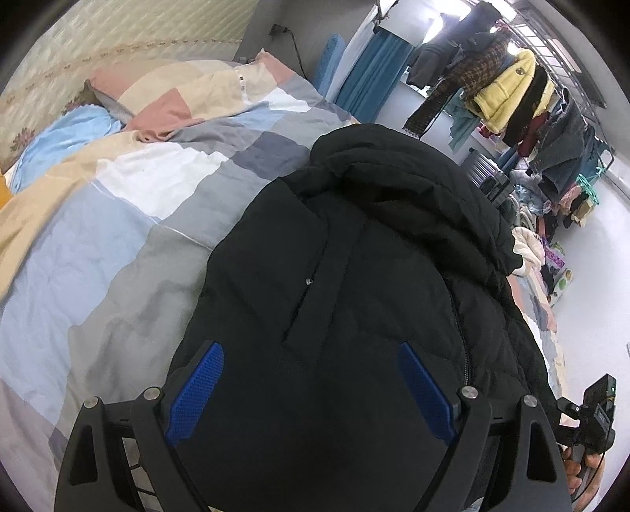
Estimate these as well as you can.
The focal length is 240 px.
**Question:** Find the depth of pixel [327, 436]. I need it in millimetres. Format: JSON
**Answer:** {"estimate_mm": 131}

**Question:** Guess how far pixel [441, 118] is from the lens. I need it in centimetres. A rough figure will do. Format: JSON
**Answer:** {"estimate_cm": 169}

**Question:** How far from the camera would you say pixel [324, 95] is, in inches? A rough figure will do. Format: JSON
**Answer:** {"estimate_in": 40}

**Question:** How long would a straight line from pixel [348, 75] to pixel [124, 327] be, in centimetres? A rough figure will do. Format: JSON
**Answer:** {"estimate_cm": 224}

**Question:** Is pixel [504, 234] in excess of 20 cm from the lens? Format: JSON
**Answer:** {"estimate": true}

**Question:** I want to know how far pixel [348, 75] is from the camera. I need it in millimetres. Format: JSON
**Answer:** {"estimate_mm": 1514}

